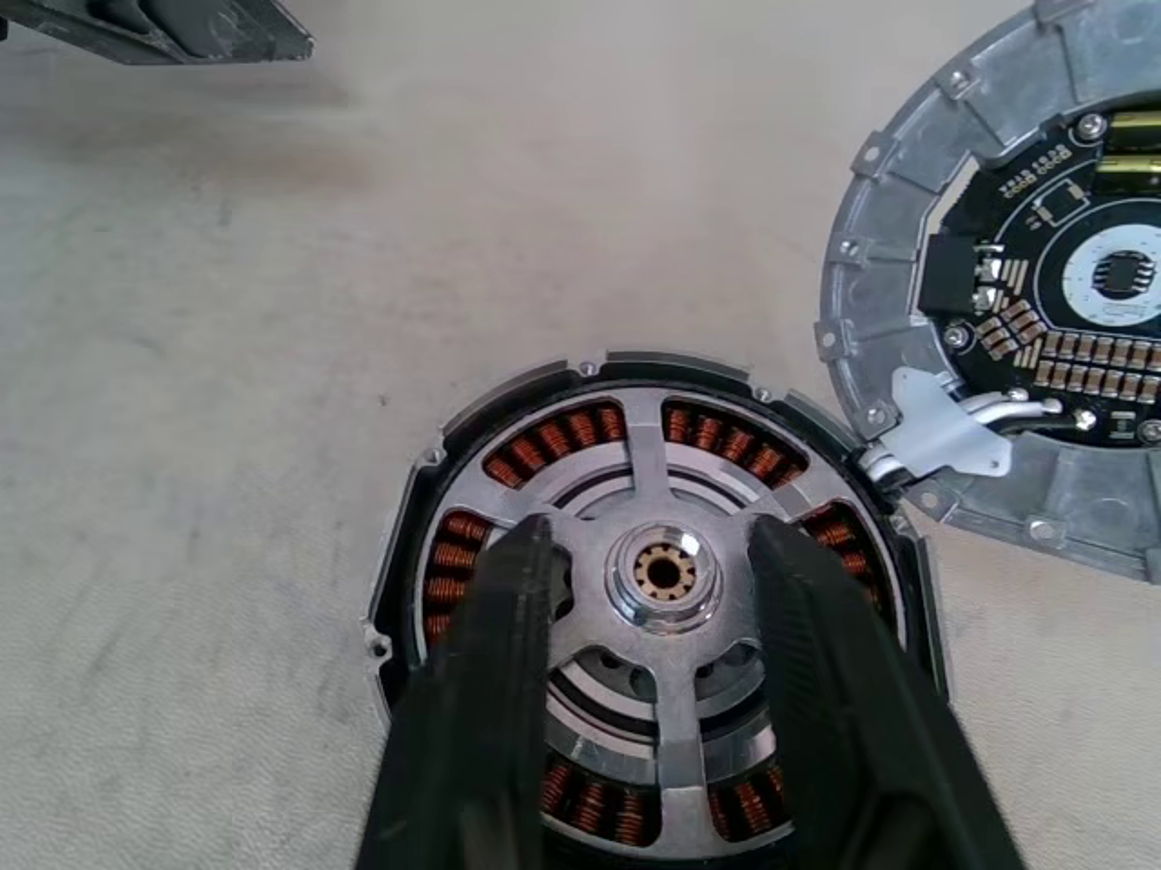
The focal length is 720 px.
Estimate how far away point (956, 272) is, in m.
0.109
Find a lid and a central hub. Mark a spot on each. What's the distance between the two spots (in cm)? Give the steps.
Lid: at (989, 327), depth ≈ 10.7 cm
Central hub: at (663, 584), depth ≈ 10.0 cm
Gap across the image ≈ 6.3 cm
Depth gap = 10.7 − 10.0 = 0.7 cm
Distance = √(gap across the image² + depth gap²) = √(6.3² + 0.7²) = 6.3 cm
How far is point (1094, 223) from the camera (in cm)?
10.0
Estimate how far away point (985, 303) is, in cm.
10.7
